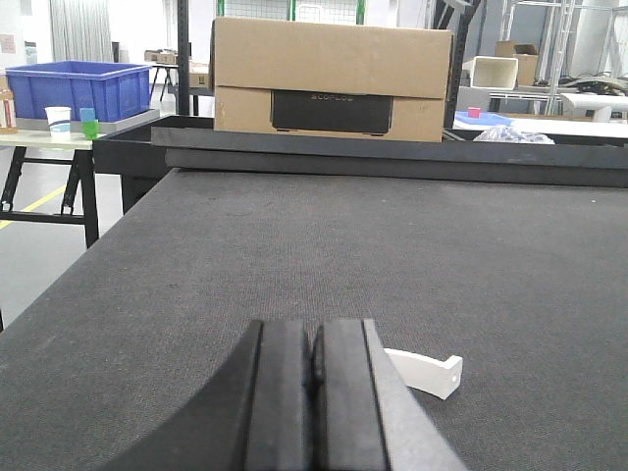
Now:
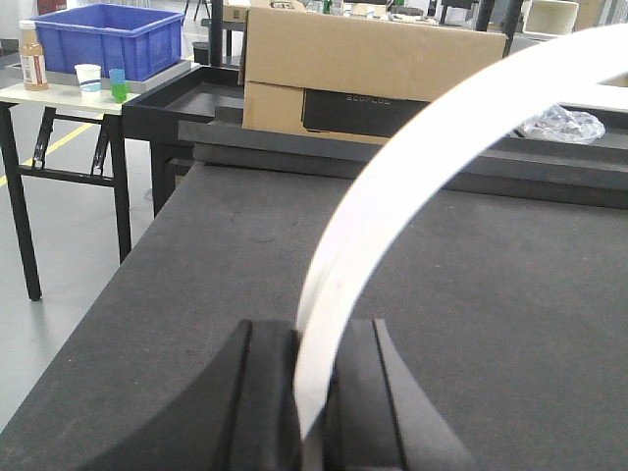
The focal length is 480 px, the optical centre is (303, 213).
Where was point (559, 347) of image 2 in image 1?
[534, 270]
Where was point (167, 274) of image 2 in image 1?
[145, 238]
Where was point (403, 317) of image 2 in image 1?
[383, 256]
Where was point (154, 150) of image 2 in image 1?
[125, 185]
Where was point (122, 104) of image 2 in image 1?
[92, 140]
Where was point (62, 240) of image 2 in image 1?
[29, 298]
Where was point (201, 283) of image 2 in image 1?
[181, 242]
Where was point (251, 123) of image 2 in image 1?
[222, 126]
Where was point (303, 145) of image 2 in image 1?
[275, 143]
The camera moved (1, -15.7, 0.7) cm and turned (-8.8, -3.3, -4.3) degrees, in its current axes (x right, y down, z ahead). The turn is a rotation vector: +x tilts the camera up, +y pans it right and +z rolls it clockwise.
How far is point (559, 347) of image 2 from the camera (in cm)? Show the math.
In image 1: (534, 270)
Lens distortion: small
Without the rotation = (534, 270) rotated by (8.8, 3.3, 4.3) degrees = (564, 215)
Disparity in y = 215 - 347 = -132 px
Pixels from centre = 215 - 213 = 2 px
Depth = (focal length × move down - pixels from centre × move ahead) / disparity = (480 × (-15.7) - 2 × 0.7) / (-132) = (-7536 - 1.4) / (-132) = -7537.4 / (-132) = 57.1 cm
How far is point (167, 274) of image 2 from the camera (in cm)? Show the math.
In image 1: (145, 238)
Lens distortion: small
Without the rotation = (145, 238) rotated by (8.8, 3.3, 4.3) degrees = (176, 154)
Disparity in y = 154 - 274 = -120 px
Pixels from centre = 154 - 213 = -59 px
Depth = (focal length × move down - pixels from centre × move ahead) / disparity = (480 × (-15.7) - (-59) × 0.7) / (-120) = (-7536 - (-41.3)) / (-120) = -7494.7 / (-120) = 62.5 cm
